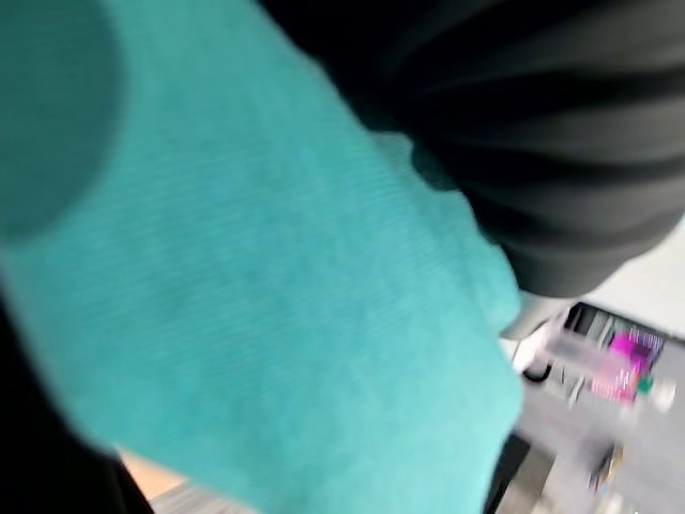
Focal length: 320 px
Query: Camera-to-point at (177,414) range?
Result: 6.0 centimetres.
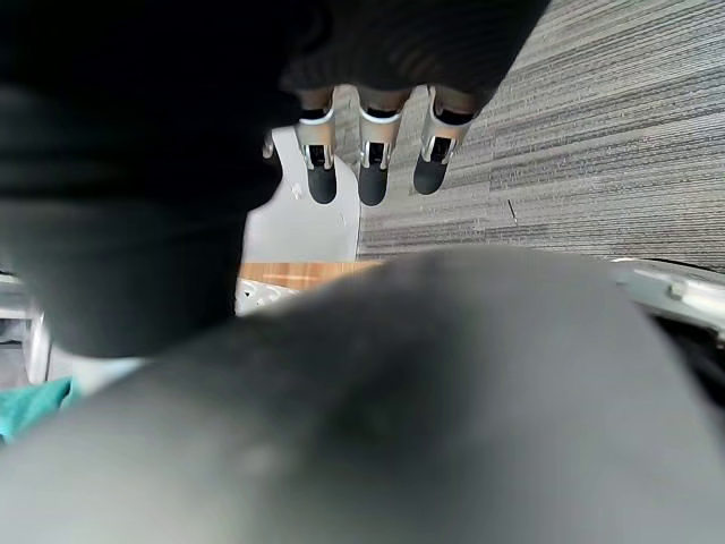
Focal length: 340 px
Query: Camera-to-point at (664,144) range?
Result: 59.3 centimetres.
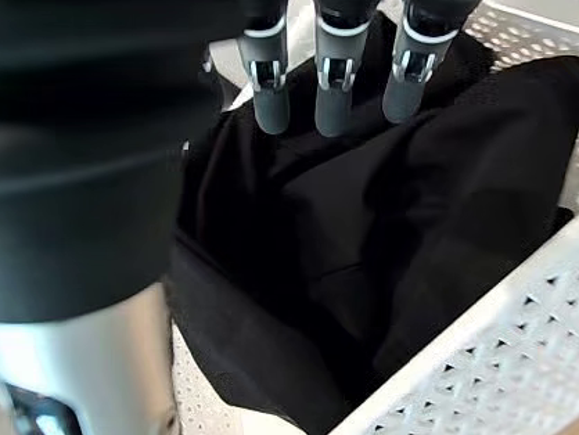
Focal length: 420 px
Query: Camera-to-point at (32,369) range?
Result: 6.2 centimetres.
